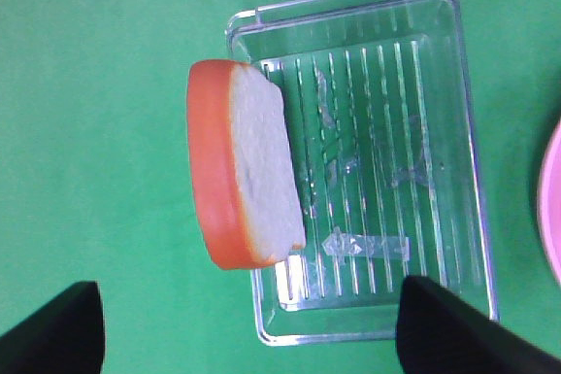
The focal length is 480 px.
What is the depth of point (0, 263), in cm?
36.5
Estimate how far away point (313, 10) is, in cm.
28.9
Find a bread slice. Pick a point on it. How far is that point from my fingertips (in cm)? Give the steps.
Where the fingertips would meet: pixel (248, 312), depth ≈ 12.1 cm
Bread slice: pixel (247, 202), depth ≈ 20.4 cm
Ahead = object depth − fingertip depth = 20.4 − 12.1 = 8.3 cm
Right of the fingertips ≈ -0.1 cm
Down from the fingertips ≈ -2.5 cm
Distance = √(ahead² + right² + down²) = √(8.3² + (-0.1)² + (-2.5)²) = 8.7 cm
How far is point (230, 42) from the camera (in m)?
0.293
